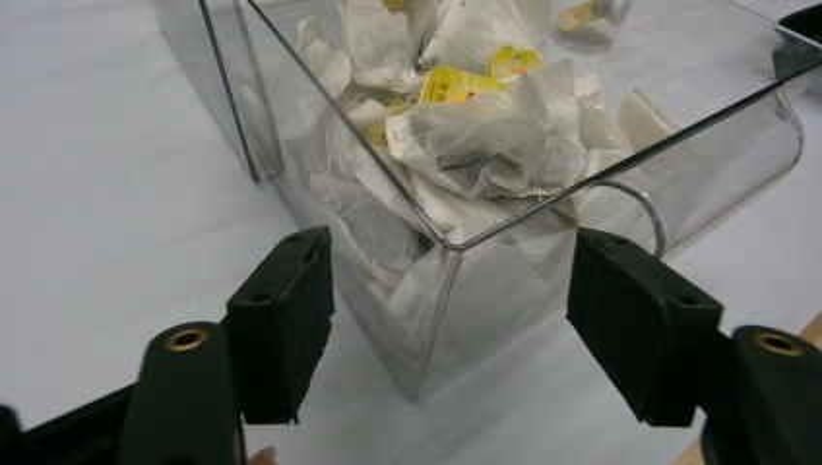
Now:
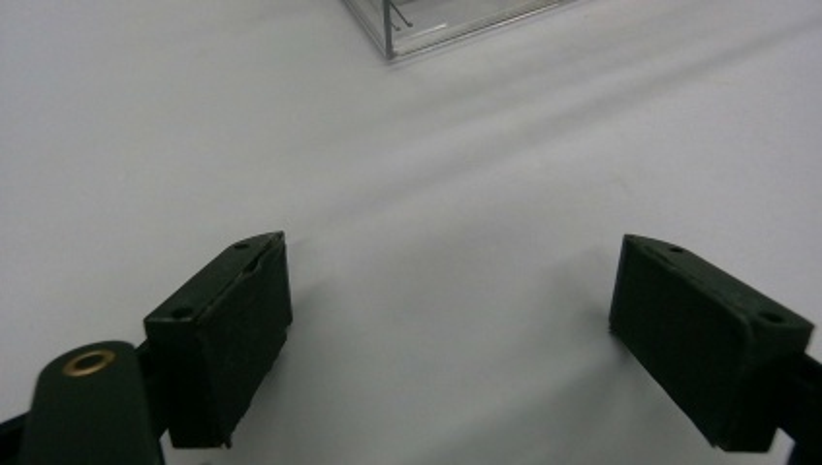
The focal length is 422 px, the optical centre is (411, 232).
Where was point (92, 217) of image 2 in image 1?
[27, 301]
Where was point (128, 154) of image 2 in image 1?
[61, 254]
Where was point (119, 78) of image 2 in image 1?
[58, 199]
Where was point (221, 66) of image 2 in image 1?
[138, 189]
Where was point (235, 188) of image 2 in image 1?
[139, 276]
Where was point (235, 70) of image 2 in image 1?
[148, 192]
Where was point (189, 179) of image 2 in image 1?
[105, 270]
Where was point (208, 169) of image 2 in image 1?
[120, 263]
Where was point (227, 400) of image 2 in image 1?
on the gripper
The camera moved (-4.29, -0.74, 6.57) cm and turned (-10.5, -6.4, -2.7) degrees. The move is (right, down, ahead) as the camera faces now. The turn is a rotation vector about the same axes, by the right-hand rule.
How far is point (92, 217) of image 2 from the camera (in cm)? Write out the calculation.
Same point in image 1: (27, 301)
Lens distortion: small
With the camera's turn undone = (27, 301) rotated by (10.5, 6.4, 2.7) degrees = (107, 205)
Shift in x = 107 - 92 = 15 px
Pixels from centre = 107 - 411 = -304 px
Depth = (focal length * move right - pixels from centre * move ahead) / shift = (422 * (-4.29) - (-304) * 6.57) / 15 = (-1810.38 - (-1997.28)) / 15 = 186.9 / 15 = 12.5 cm
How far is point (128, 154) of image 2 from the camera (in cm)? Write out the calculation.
Same point in image 1: (61, 254)
Lens distortion: small
With the camera's turn undone = (61, 254) rotated by (10.5, 6.4, 2.7) degrees = (132, 163)
Shift in y = 163 - 154 = 9 px, too small to triangulate
Depth by eye ~ 12.9 cm
